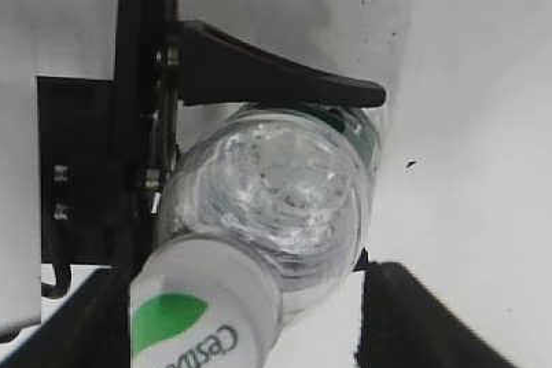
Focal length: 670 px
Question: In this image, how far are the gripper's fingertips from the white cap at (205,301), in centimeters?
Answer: 0.9 centimeters.

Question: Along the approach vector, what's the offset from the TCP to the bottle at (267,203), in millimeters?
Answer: 69 millimeters.

